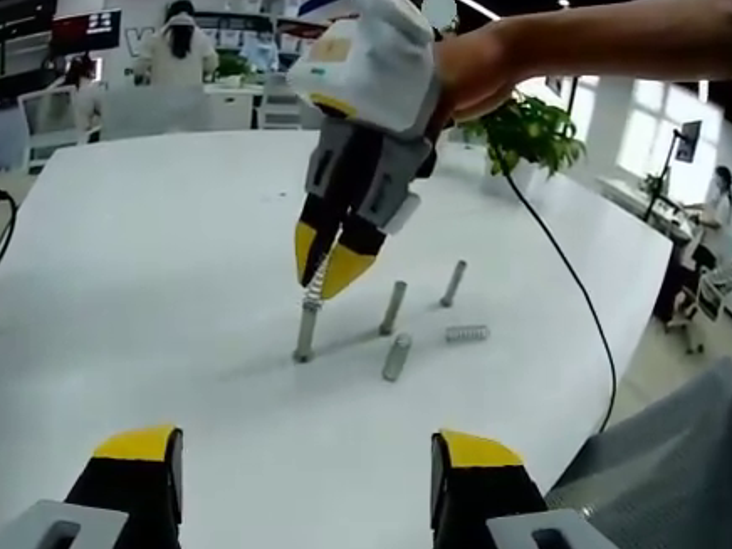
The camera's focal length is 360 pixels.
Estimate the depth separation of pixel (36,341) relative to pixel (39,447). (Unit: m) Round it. 0.07 m farther.
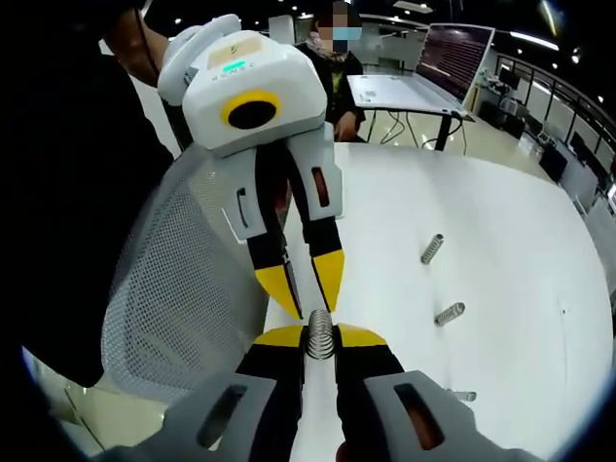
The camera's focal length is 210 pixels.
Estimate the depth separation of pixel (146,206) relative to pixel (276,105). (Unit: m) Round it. 0.10 m farther.
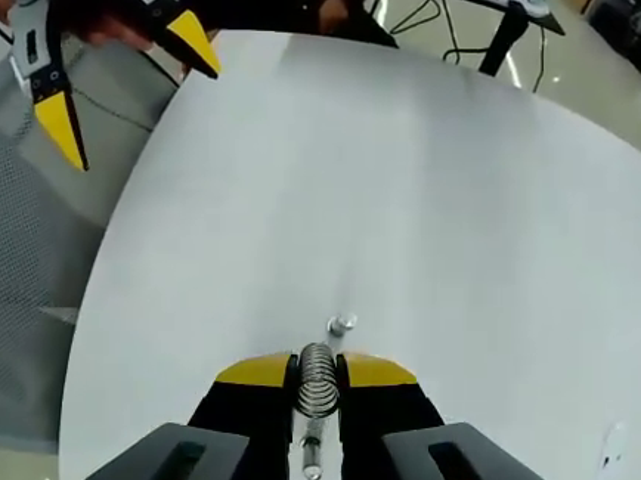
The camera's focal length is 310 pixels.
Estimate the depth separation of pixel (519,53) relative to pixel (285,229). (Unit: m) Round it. 1.31 m farther.
